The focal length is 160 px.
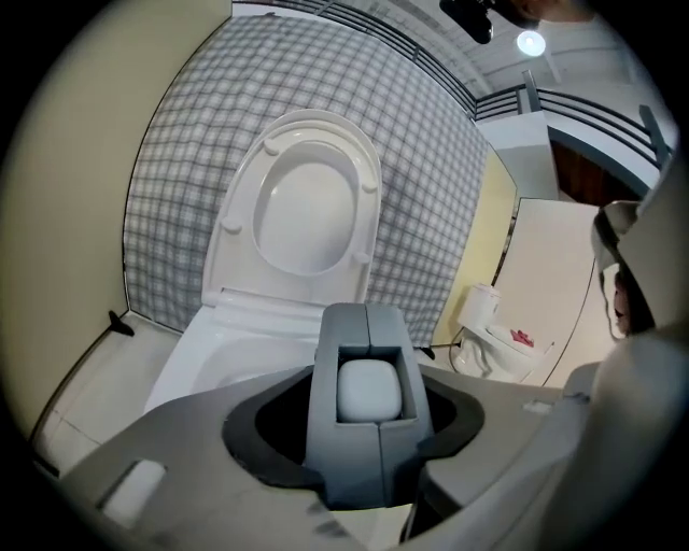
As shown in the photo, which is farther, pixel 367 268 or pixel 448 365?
pixel 448 365

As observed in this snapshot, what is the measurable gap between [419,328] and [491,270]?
994 millimetres

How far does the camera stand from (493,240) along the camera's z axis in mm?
1129

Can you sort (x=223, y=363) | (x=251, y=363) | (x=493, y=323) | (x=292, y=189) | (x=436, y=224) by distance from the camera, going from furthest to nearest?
(x=493, y=323), (x=436, y=224), (x=292, y=189), (x=251, y=363), (x=223, y=363)

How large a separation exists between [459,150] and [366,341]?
1.237m

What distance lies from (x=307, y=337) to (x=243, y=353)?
0.418ft

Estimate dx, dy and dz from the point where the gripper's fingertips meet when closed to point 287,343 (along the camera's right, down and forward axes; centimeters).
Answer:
(-12.9, 8.0, 19.1)

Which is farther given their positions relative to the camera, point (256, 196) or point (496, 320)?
point (496, 320)

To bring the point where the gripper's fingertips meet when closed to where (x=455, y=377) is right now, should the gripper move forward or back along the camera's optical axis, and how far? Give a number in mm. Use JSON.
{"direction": "back", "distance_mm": 40}

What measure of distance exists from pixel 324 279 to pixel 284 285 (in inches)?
3.54

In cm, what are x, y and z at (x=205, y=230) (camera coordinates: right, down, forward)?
(-53.2, -17.5, 47.6)

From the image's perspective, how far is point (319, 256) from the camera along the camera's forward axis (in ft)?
1.323

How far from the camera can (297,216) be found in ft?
1.222

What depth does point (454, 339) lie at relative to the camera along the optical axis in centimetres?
129.9

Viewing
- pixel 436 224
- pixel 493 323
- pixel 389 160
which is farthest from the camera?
pixel 493 323

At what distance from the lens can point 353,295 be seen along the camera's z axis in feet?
1.370

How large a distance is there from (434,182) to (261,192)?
0.839m

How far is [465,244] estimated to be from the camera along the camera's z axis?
0.975 m

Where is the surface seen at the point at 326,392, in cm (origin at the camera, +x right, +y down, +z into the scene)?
(-1.0, 5.4, 6.6)

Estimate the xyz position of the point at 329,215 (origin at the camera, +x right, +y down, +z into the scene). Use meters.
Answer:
(-0.047, -0.160, 0.400)

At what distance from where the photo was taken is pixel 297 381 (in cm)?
7.5

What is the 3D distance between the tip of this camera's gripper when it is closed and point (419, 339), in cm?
116.7

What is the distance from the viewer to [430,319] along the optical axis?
3.468ft

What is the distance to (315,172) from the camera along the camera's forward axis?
0.370 meters

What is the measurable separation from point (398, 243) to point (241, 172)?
2.236 ft

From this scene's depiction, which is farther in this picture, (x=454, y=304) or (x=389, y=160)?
(x=454, y=304)

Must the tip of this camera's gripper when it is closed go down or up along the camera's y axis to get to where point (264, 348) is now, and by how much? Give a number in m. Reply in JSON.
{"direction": "down", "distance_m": 0.084}
